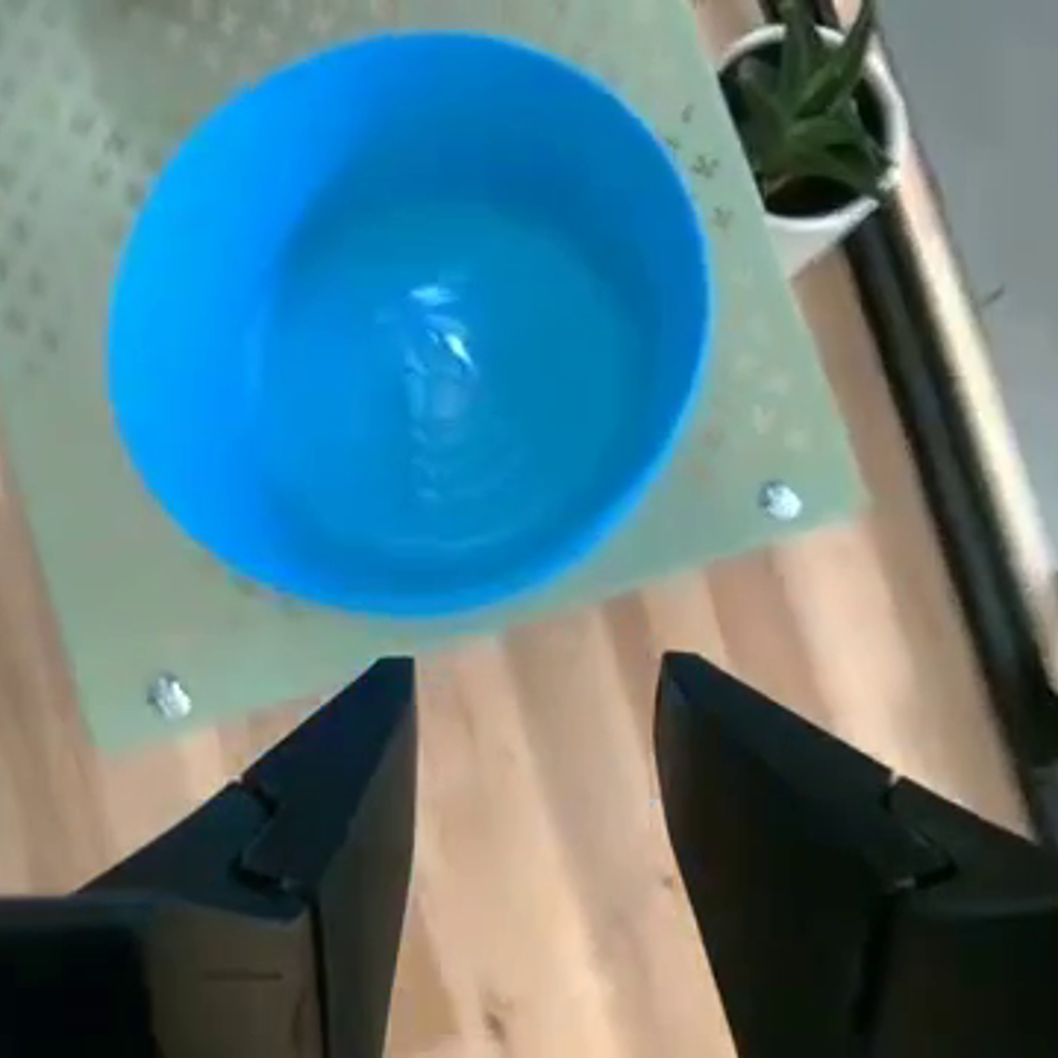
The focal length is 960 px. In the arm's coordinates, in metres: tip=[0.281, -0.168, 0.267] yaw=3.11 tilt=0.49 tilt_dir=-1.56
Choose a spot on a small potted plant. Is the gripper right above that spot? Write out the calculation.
Small potted plant: pixel (812, 98)
Going straight down, the gripper lands at: (497, 667)
Offset right in the image ≈ 0.105 m
Offset up in the image ≈ 0.193 m
Image right, in the arm's axes = (cos(yaw), sin(yaw)) = (cos(3.11), sin(3.11)) = (-1.000, 0.032)
Image up, in the arm's axes = (-sin(yaw), cos(yaw)) = (-0.032, -1.000)
Move = offset right · image right + offset up · image up = 0.105 · (-1.000, 0.032) + 0.193 · (-0.032, -1.000) = (-0.111, -0.190) m
Goal = tip + move = (0.281, -0.168) + (-0.111, -0.190) = (0.170, -0.358) m
Distance to move = √((-0.111)² + (-0.190)²) = 0.220 m
Lined up (within 0.02 m)? 0.220 ≥ 0.02, so no
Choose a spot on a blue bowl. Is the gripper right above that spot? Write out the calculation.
Blue bowl: pixel (409, 339)
Going straight down, the gripper lands at: (497, 667)
Offset right in the image ≈ -0.026 m
Offset up in the image ≈ 0.085 m
Image right, in the arm's axes = (cos(yaw), sin(yaw)) = (cos(3.11), sin(3.11)) = (-1.000, 0.032)
Image up, in the arm's axes = (-sin(yaw), cos(yaw)) = (-0.032, -1.000)
Move = offset right · image right + offset up · image up = -0.026 · (-1.000, 0.032) + 0.085 · (-0.032, -1.000) = (0.023, -0.086) m
Goal = tip + move = (0.281, -0.168) + (0.023, -0.086) = (0.304, -0.254) m
Distance to move = √(0.023² + (-0.086)²) = 0.089 m
Lined up (within 0.02 m)? 0.089 ≥ 0.02, so no
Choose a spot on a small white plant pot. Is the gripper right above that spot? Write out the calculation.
Small white plant pot: pixel (806, 236)
Going straight down, the gripper lands at: (497, 667)
Offset right in the image ≈ 0.108 m
Offset up in the image ≈ 0.152 m
Image right, in the arm's axes = (cos(yaw), sin(yaw)) = (cos(3.11), sin(3.11)) = (-1.000, 0.032)
Image up, in the arm's axes = (-sin(yaw), cos(yaw)) = (-0.032, -1.000)
Move = offset right · image right + offset up · image up = 0.108 · (-1.000, 0.032) + 0.152 · (-0.032, -1.000) = (-0.113, -0.149) m
Goal = tip + move = (0.281, -0.168) + (-0.113, -0.149) = (0.168, -0.317) m
Distance to move = √((-0.113)² + (-0.149)²) = 0.187 m
Lined up (within 0.02 m)? 0.187 ≥ 0.02, so no
